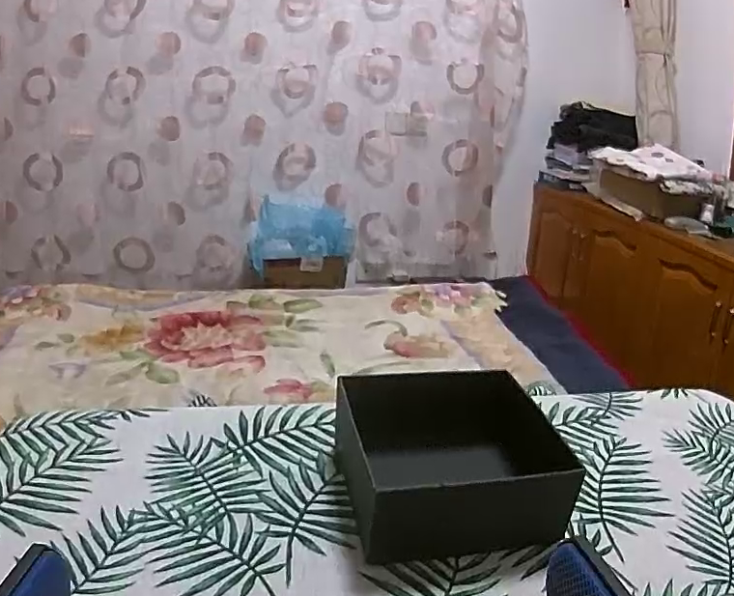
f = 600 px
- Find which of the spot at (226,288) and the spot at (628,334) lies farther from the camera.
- The spot at (226,288)
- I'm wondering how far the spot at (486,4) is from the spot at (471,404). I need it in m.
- About 2.14 meters
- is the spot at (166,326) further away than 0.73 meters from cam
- Yep
